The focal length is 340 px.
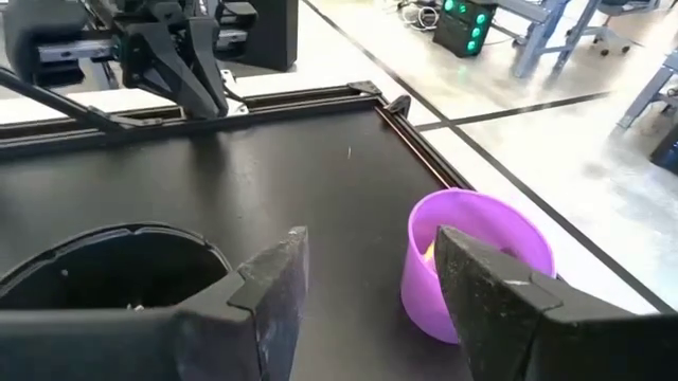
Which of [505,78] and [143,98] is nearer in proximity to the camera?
[143,98]

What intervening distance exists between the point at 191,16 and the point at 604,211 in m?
2.234

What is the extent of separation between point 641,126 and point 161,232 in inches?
135.89

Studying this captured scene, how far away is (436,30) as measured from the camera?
11.475ft

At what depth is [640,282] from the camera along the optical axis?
1.516 meters

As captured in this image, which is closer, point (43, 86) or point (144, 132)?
point (43, 86)

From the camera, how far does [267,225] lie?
482 millimetres

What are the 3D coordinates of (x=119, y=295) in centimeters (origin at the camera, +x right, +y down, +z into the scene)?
(-21.2, 10.4, 33.2)

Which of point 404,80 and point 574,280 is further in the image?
point 404,80

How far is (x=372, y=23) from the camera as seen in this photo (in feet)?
12.254

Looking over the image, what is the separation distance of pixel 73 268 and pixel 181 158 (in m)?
0.306

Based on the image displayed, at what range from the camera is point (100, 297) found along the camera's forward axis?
0.319 meters

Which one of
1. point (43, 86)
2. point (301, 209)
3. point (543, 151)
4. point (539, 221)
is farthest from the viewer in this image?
point (543, 151)

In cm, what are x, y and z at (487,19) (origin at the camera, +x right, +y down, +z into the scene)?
(136.7, -153.8, 311.0)

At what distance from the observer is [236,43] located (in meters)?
0.345

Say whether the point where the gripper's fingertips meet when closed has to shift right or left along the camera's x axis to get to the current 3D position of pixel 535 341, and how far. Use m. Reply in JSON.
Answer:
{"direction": "right", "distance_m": 0.025}

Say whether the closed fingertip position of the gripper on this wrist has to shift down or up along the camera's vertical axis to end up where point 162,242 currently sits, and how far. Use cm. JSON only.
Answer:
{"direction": "down", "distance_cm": 3.0}

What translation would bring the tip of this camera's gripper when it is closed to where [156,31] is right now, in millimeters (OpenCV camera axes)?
(-150, -139, 153)

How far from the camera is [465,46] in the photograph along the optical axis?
10.668ft

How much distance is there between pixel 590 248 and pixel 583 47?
327.8 cm

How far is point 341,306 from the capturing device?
40.5cm

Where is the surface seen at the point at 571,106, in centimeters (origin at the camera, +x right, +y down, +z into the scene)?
(188.7, -66.3, 275.4)

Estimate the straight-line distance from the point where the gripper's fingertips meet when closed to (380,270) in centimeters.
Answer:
35.3

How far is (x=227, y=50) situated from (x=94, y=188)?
32.4 cm

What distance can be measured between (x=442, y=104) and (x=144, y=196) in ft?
7.849

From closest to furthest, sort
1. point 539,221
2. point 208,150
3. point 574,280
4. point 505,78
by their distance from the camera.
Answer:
point 208,150, point 574,280, point 539,221, point 505,78

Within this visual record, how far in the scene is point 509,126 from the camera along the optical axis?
2.408 meters
